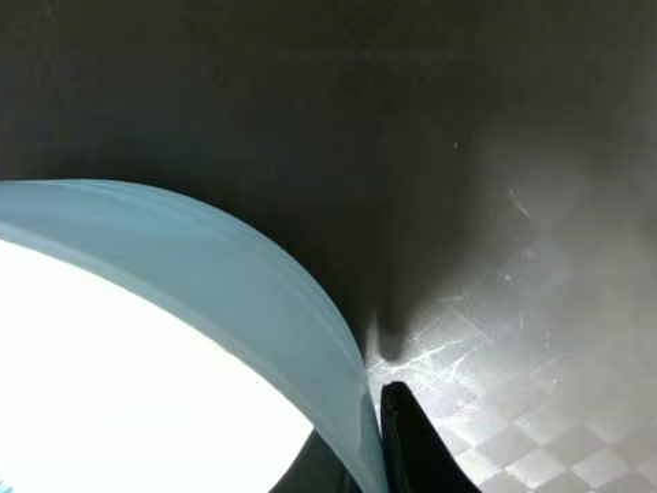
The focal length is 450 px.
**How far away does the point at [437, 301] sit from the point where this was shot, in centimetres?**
roughly 9.0 centimetres

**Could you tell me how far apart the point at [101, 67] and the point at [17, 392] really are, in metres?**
roughly 0.086 metres

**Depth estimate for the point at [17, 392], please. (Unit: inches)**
roughly 4.6 inches

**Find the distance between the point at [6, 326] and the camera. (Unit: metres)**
roughly 0.108 metres

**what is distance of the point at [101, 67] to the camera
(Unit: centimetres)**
roughly 7.7 centimetres

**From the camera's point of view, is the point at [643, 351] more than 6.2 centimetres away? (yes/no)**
yes

